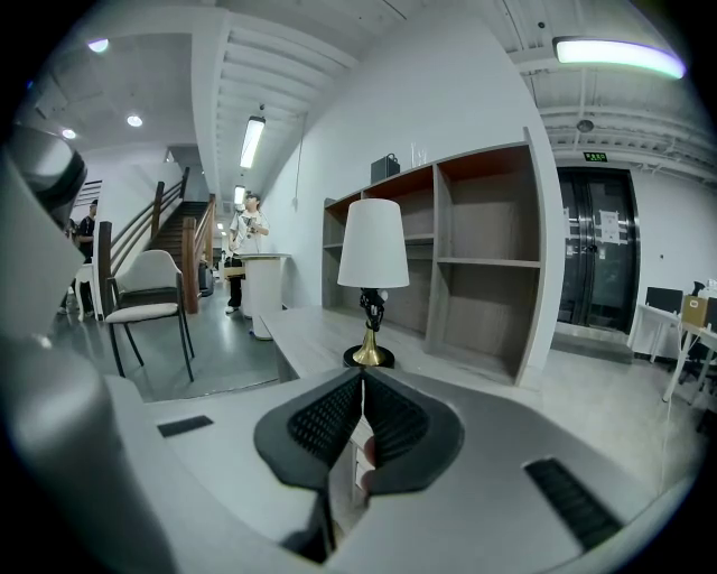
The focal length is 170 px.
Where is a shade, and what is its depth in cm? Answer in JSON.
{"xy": [374, 246], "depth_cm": 29.9}
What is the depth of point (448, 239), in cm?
45.9
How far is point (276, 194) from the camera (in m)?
2.251
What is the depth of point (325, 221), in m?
0.846
